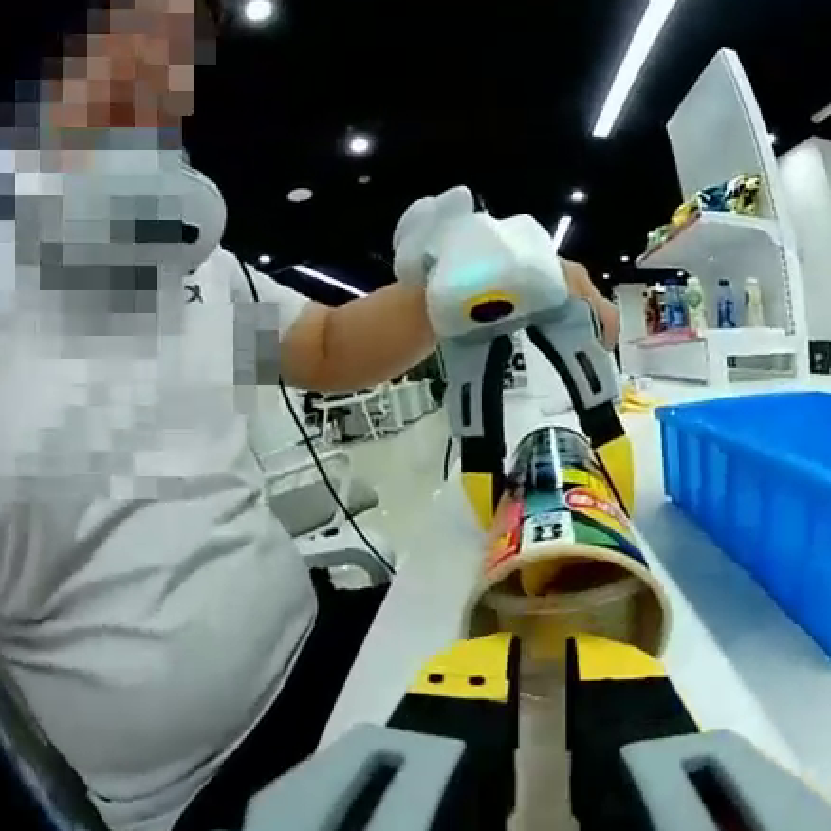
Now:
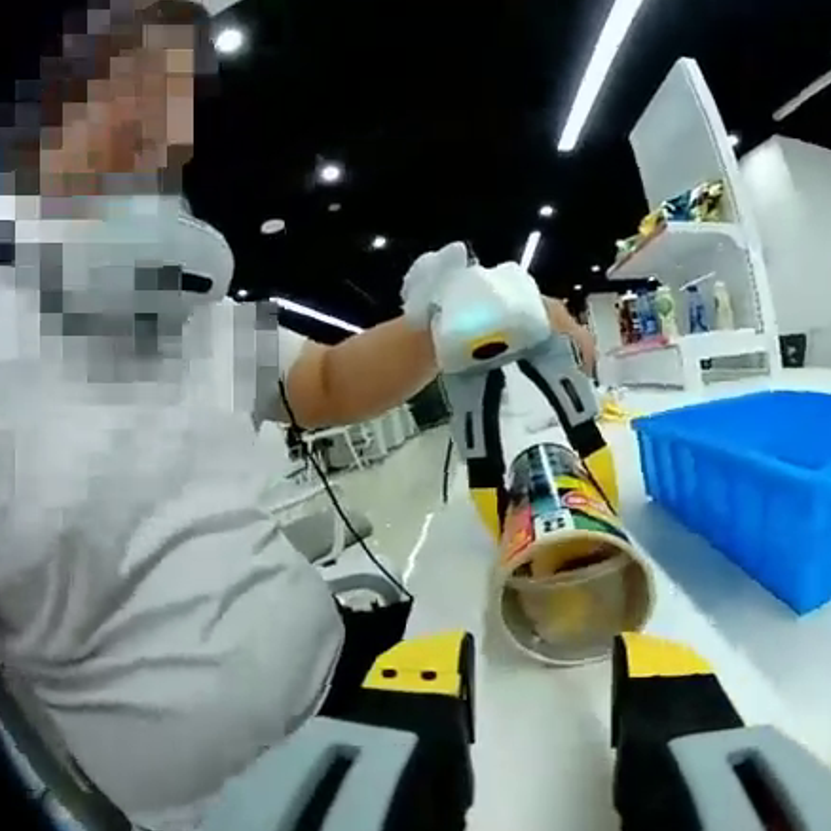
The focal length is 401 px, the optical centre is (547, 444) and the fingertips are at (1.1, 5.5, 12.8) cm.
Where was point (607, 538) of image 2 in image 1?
[611, 557]
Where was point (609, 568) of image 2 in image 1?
[614, 595]
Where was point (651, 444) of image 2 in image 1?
[676, 437]
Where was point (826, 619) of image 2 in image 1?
out of view
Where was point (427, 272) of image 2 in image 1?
[423, 218]
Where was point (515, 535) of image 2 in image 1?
[499, 539]
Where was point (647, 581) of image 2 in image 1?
[662, 611]
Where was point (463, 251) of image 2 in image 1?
[468, 198]
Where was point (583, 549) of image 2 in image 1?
[581, 568]
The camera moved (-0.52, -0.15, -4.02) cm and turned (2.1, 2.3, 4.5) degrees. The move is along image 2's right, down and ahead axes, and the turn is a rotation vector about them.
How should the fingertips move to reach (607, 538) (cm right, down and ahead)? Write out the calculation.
Match in image 1: (611, 557)
Lens distortion: small
Corrected for the turn = (611, 557) rotated by (-2.1, -2.3, -4.5) degrees = (604, 567)
Parallax in y = 567 − 538 = 29 px
Pixels from centre = 567 − 444 = 123 px
Depth = (focal length × move down − pixels from centre × move ahead) / parallax = (401 × (-0.15) − 123 × (-4.02)) / 29 = (-60.15 − (-494.46)) / 29 = 434.31 / 29 = 15.0 cm
Right of the camera = (x − centre x) × depth / focal length = (607 − 547) × 15.0 / 401 = 2.2 cm
Down from the camera = (y − centre y) × depth / focal length = (538 − 444) × 15.0 / 401 = 3.5 cm
From the fingertips = (right, down, depth) − fingertips = (2.2, 3.5, 15.0) − (1.1, 5.5, 12.8) = (1.1, -2.0, 2.2) cm
Would closing now pinch that exact spot? no
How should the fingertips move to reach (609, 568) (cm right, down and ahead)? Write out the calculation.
Match in image 1: (614, 595)
Lens distortion: small
Corrected for the turn = (614, 595) rotated by (-2.1, -2.3, -4.5) degrees = (611, 606)
Parallax in y = 606 − 568 = 38 px
Pixels from centre = 606 − 444 = 162 px
Depth = (focal length × move down − pixels from centre × move ahead) / parallax = (401 × (-0.15) − 162 × (-4.02)) / 38 = (-60.15 − (-651.24)) / 38 = 591.09 / 38 = 15.6 cm
Right of the camera ≈ 2.5 cm
Down from the camera ≈ 5.0 cm
From the fingertips = (right, down, depth) − fingertips = (2.5, 5.0, 15.6) − (1.1, 5.5, 12.8) = (1.4, -0.5, 2.8) cm
Would closing now pinch that exact spot? no
